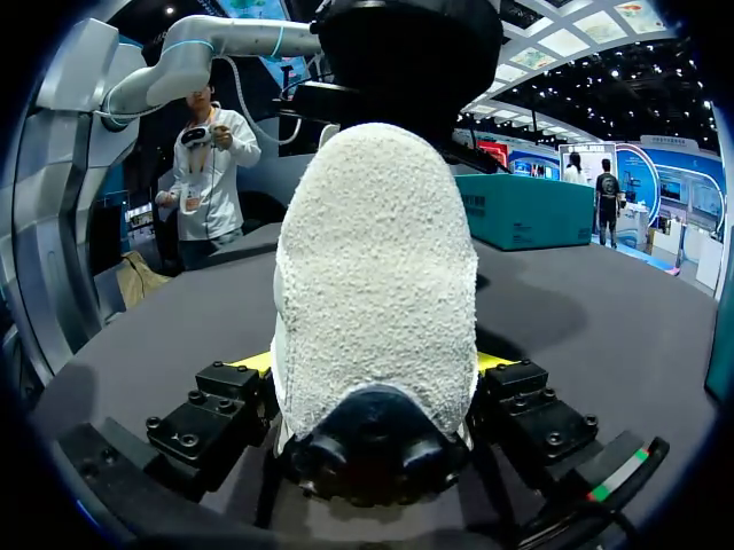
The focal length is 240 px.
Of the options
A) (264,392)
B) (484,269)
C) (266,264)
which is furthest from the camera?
(266,264)

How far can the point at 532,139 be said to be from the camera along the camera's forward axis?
539.0 cm

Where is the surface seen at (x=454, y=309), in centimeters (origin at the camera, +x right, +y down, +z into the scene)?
(2.3, 1.3, 6.3)

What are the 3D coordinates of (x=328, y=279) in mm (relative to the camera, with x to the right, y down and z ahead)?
(-11, 4, 63)

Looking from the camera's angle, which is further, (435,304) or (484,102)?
(484,102)

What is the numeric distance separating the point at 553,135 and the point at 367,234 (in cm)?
854.5

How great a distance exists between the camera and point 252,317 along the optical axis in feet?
0.726

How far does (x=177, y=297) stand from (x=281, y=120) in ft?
8.748

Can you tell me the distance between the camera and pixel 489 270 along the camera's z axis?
1.026ft

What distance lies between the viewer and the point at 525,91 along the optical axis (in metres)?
4.368

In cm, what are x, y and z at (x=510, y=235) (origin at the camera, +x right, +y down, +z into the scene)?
(25.1, -5.2, 38.8)

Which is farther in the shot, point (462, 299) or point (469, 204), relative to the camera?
point (469, 204)

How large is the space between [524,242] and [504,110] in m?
7.478

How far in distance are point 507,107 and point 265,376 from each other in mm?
7869

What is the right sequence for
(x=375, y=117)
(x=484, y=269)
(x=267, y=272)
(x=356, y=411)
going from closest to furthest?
(x=356, y=411) → (x=375, y=117) → (x=484, y=269) → (x=267, y=272)

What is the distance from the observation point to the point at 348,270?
6.2 cm

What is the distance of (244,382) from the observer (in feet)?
0.224

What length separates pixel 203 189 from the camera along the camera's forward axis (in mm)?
955

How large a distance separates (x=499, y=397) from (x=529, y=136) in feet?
26.314

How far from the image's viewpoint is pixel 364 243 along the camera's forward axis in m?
0.063

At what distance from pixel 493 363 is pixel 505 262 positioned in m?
0.305

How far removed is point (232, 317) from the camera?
0.219 metres

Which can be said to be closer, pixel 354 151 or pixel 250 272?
pixel 354 151
